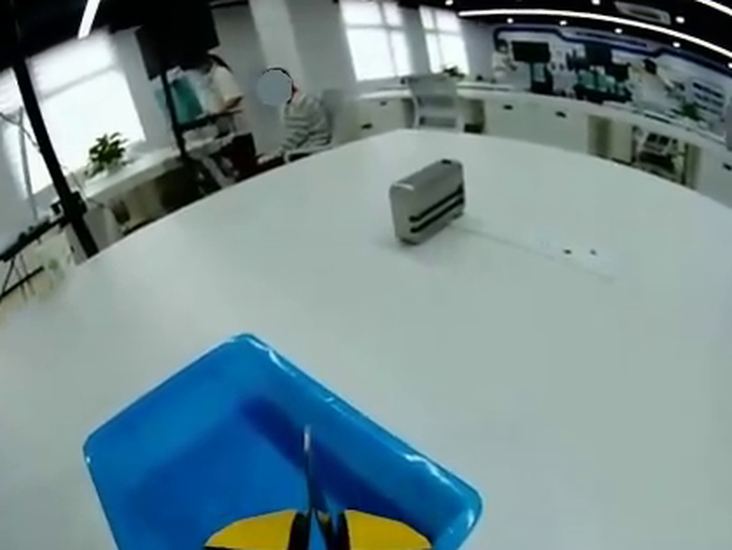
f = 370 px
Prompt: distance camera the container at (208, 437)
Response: 7.6 in

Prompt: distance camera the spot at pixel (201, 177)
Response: 84.7 in

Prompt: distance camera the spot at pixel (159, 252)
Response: 19.7 in

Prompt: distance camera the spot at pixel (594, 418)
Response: 7.3 in

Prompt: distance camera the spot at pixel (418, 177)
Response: 15.3 in

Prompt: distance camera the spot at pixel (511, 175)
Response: 23.4 in

